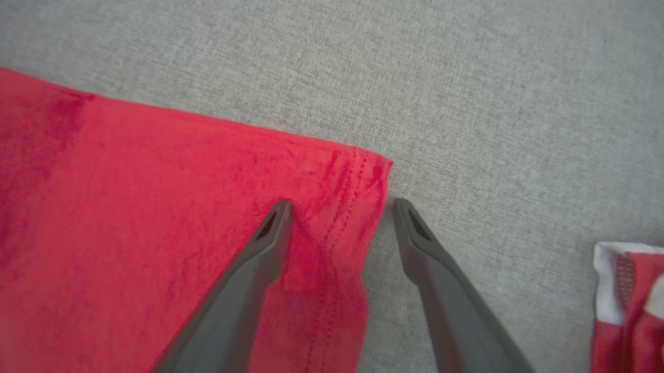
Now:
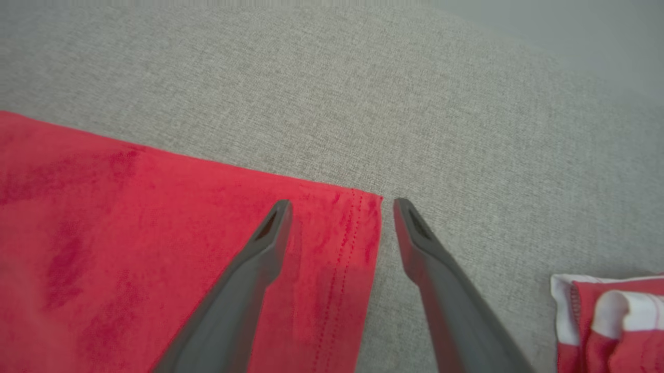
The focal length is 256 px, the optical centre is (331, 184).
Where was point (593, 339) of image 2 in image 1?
[645, 321]
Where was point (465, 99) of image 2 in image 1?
[500, 16]
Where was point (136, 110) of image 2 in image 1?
[66, 47]
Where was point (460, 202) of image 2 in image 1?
[491, 154]
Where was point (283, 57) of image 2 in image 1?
out of view
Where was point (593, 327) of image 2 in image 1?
[647, 308]
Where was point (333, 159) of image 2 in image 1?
[325, 101]
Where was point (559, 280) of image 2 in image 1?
[605, 248]
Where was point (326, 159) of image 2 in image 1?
[315, 101]
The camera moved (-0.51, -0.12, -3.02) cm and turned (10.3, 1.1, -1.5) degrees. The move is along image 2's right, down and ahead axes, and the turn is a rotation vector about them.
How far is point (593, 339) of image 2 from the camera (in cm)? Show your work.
Same point in image 1: (645, 321)
Lens distortion: too large to triangulate
Depth ≈ 10.8 cm
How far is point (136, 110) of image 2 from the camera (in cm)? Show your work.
Same point in image 1: (66, 47)
Lens distortion: too large to triangulate
Depth ≈ 14.0 cm
